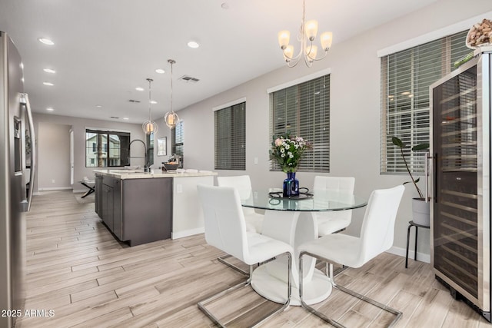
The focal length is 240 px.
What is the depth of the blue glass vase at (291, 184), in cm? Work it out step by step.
Opposite edges: (290, 172), (291, 197)
Physical span: about 23.6 cm
Span in the image = sqrt((291 - 290)^2 + (197 - 172)^2) = 25 px
Depth = focal length * physical span / span in the image = 240 * 23.6 / 25 = 226.6 cm
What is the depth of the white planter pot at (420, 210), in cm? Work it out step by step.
Opposite edges: (421, 198), (421, 225)
Physical span: about 27.0 cm
Span in the image = 225 - 198 = 27 px
Depth = focal length * physical span / span in the image = 240 * 27.0 / 27 = 240.0 cm
